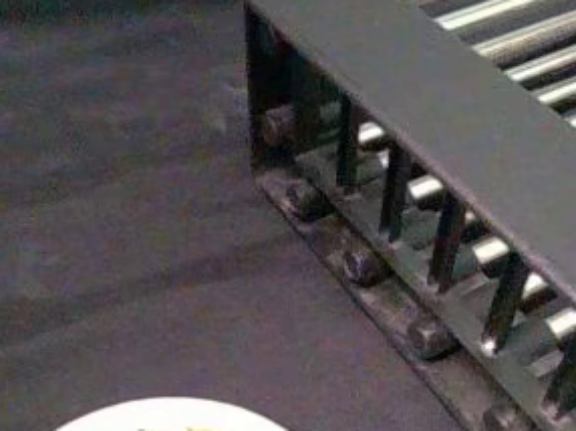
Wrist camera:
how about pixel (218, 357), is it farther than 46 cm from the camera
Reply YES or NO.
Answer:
NO
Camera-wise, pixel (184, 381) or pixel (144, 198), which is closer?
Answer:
I'd say pixel (184, 381).
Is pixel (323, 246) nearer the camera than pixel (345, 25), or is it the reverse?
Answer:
Pixel (345, 25) is closer to the camera.
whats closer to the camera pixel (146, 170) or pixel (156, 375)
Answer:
Pixel (156, 375), by the look of it.
